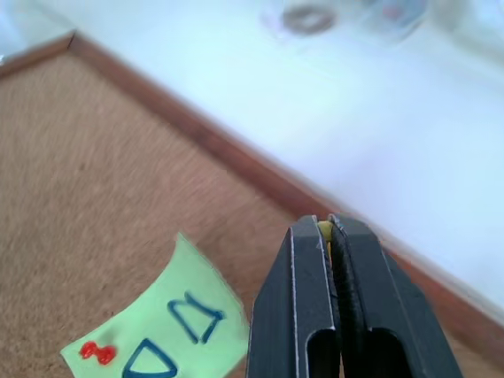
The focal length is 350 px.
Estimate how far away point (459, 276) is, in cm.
18.8
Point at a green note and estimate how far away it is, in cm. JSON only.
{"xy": [180, 338], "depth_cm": 15.1}
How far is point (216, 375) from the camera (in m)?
0.14
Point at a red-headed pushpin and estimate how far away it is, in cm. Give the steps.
Position in the image: (104, 354)
Edge pixels: (81, 347), (114, 357)
Size in the image = √((114 - 81)² + (357 - 347)²) = 34 px
Real size ≈ 1.5 cm
Distance = focal length × real size / size in the image = 350 × 1.5 / 34 = 15.4 cm
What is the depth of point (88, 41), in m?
0.27
